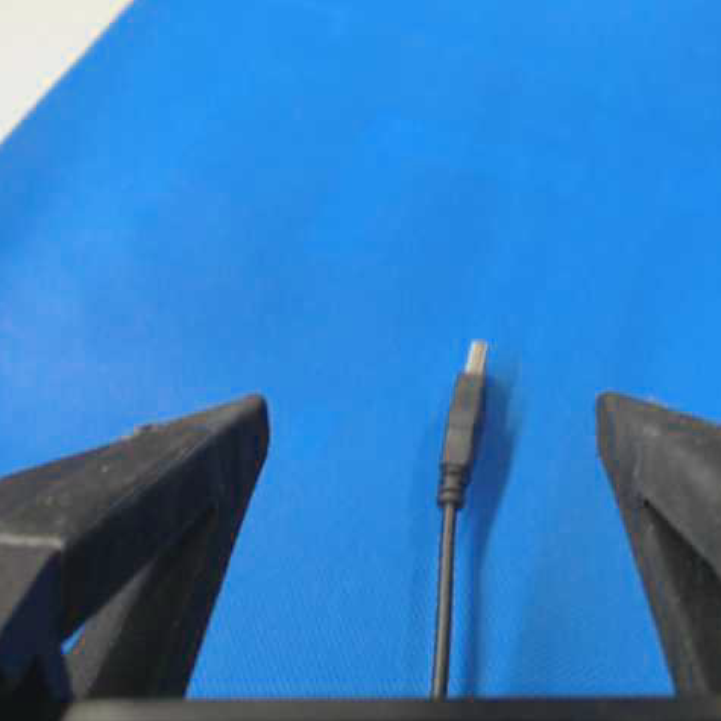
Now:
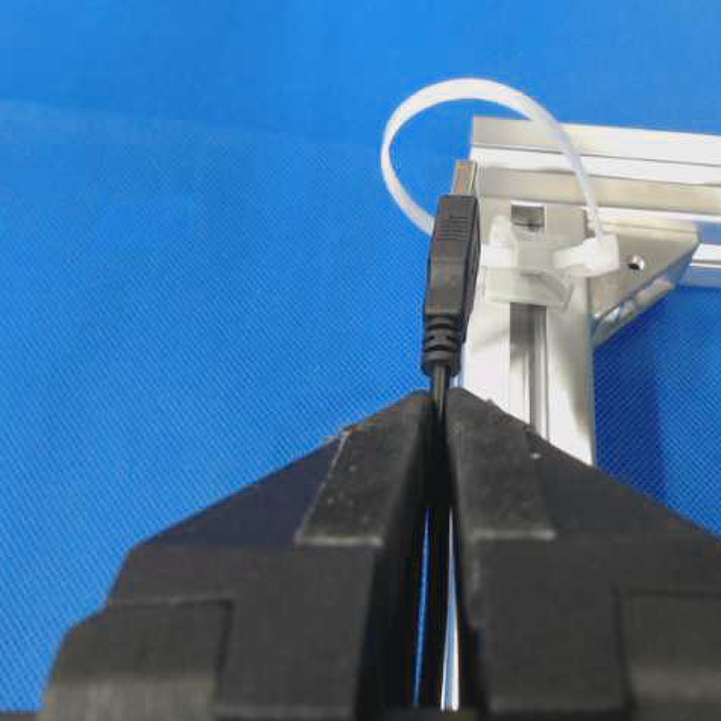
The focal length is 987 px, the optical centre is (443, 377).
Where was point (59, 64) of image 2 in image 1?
[641, 39]
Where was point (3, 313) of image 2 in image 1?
[601, 215]
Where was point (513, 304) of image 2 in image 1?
out of view
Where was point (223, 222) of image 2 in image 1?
out of view
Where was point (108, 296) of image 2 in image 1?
[691, 217]
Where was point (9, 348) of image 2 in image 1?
[607, 241]
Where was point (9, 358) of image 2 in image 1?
[608, 248]
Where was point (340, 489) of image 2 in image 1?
on the gripper
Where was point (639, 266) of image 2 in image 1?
out of view
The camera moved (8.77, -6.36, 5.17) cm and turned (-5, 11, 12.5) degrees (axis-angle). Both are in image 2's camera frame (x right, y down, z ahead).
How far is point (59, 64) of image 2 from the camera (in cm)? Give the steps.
Same point in image 1: (641, 39)
Lens distortion: small
With the camera's turn undone = (641, 39) rotated by (5, -11, -12.5) degrees = (365, -70)
Disparity in x = 365 - 59 = 306 px
Pixels from centre = 365 - 443 = -78 px
Depth = (focal length × move right - pixels from centre × move ahead) / disparity = (987 × 8.77 - (-78) × 5.17) / 306 = (8655.99 - (-403.26)) / 306 = 9059.25 / 306 = 29.6 cm
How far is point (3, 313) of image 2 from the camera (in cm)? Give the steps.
Same point in image 1: (601, 215)
Lens distortion: small
With the camera's turn undone = (601, 215) rotated by (5, -11, -12.5) degrees = (364, 117)
Disparity in x = 364 - 3 = 361 px
Pixels from centre = 364 - 443 = -79 px
Depth = (focal length × move right - pixels from centre × move ahead) / disparity = (987 × 8.77 - (-79) × 5.17) / 361 = (8655.99 - (-408.43)) / 361 = 9064.42 / 361 = 25.1 cm
